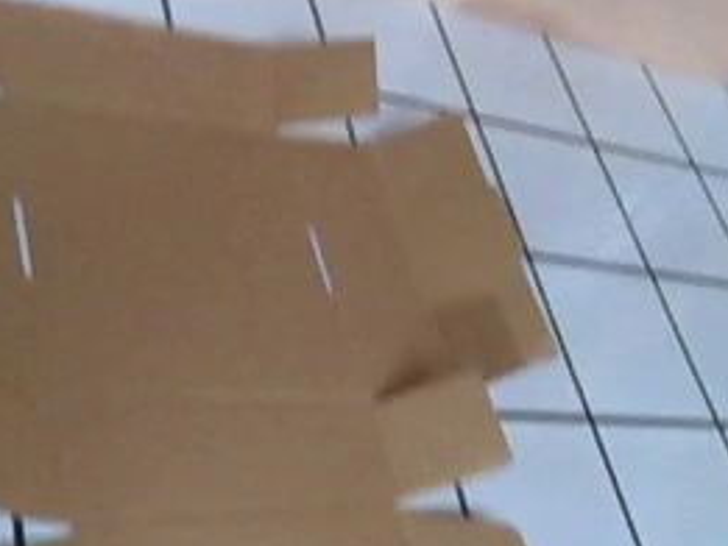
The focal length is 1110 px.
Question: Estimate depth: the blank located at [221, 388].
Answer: 453 millimeters

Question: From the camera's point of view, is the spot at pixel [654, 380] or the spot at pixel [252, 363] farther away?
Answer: The spot at pixel [654, 380]

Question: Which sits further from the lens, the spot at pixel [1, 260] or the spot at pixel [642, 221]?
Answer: The spot at pixel [642, 221]

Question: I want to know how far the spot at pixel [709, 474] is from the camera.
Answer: 597 millimeters

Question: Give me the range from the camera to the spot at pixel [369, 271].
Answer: 541 millimeters

